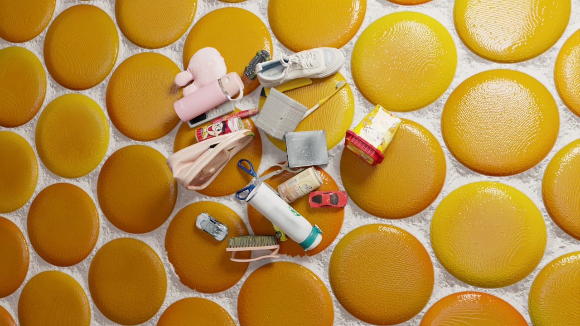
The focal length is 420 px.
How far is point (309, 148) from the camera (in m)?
1.113
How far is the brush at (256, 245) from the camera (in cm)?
115.7
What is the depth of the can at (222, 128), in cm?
119.0
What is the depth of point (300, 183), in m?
1.104
